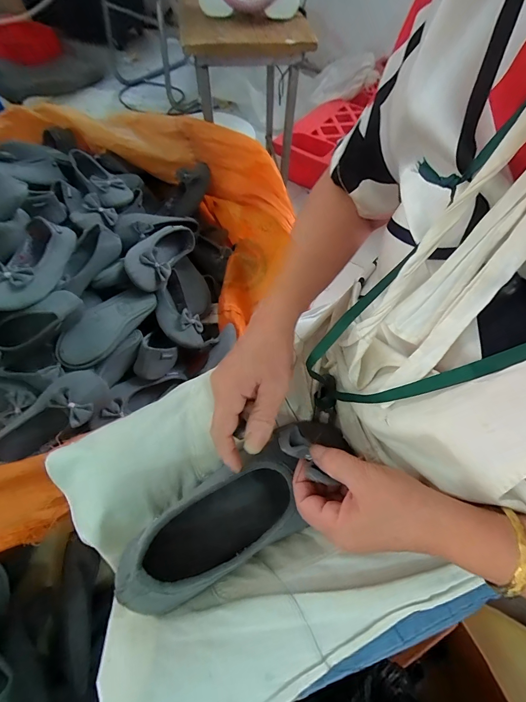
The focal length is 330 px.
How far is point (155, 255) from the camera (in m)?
0.760
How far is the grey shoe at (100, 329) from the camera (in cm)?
72.7
